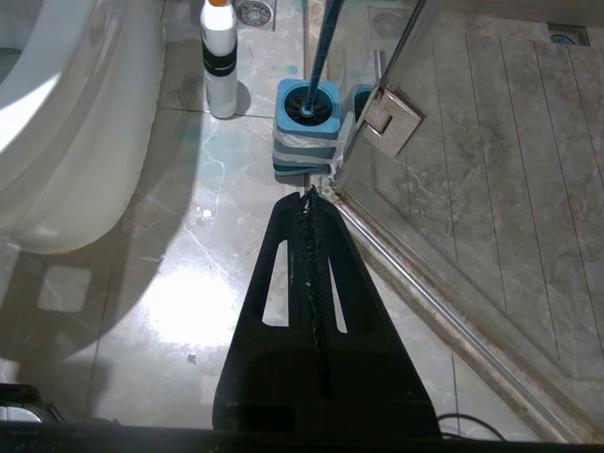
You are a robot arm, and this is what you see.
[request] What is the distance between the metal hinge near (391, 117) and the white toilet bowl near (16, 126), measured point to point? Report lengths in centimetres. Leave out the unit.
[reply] 39.3
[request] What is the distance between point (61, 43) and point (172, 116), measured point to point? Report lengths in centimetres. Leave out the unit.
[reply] 44.1
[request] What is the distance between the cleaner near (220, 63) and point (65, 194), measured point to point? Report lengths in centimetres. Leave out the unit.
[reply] 32.6
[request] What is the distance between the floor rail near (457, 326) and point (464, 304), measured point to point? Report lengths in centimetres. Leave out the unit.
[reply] 3.9
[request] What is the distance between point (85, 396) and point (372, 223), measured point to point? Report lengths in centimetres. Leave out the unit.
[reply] 54.7
